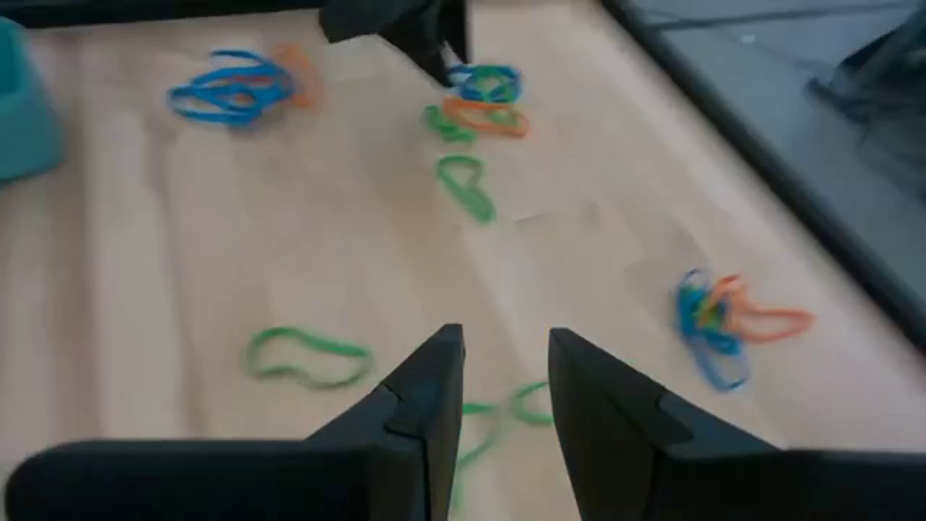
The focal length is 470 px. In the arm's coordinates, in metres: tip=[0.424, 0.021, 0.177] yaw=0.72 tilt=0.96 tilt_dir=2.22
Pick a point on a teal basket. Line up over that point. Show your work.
Teal basket: at (31, 132)
Going straight down, the gripper lands at: (451, 478)
Error right in the image ≈ -0.278 m
Error up in the image ≈ 0.189 m
Image right, in the arm's axes = (cos(yaw), sin(yaw)) = (cos(0.72), sin(0.72)) = (0.752, 0.659)
Image up, in the arm's axes = (-sin(yaw), cos(yaw)) = (-0.659, 0.752)
Move = error right × image right + error up × image up = -0.278 × (0.752, 0.659) + 0.189 × (-0.659, 0.752) = (-0.334, -0.041) m
New position = tip + move = (0.424, 0.021) + (-0.334, -0.041) = (0.090, -0.020) m
Length of the move = √((-0.334)² + (-0.041)²) = 0.337 m
Lined up before the move (within 0.02 m)? 0.337 ≥ 0.02, so no
